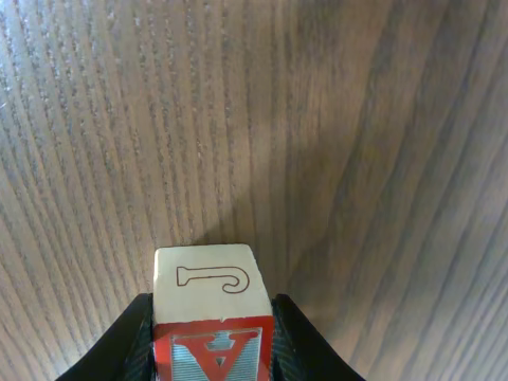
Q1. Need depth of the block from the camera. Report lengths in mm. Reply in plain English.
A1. The depth is 80 mm.

